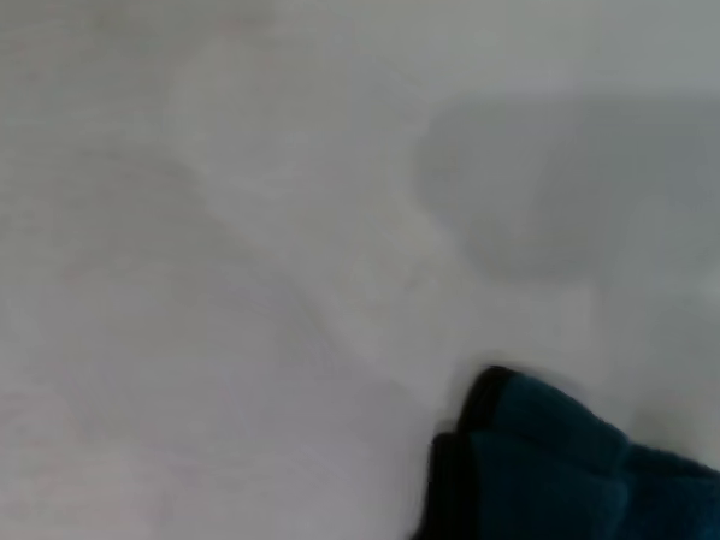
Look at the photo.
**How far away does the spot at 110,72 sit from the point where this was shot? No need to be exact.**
21 cm

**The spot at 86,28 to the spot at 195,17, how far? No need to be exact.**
3 cm

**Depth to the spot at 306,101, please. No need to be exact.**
22 cm

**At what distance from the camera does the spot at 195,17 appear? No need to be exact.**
21 cm

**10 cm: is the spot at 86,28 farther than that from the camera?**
yes

